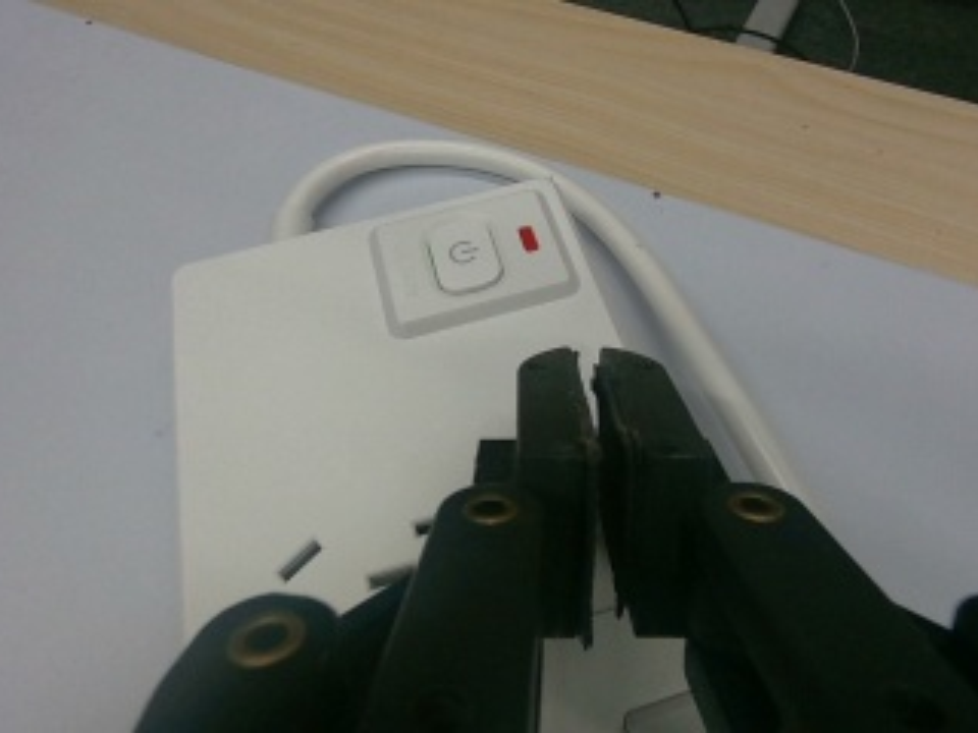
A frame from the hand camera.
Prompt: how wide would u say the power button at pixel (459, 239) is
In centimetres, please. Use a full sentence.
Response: From the image, the width of the power button at pixel (459, 239) is estimated at 1.2 centimeters.

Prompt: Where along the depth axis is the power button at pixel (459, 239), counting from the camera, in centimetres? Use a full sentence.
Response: The depth at the power button at pixel (459, 239) is 13.7 centimeters.

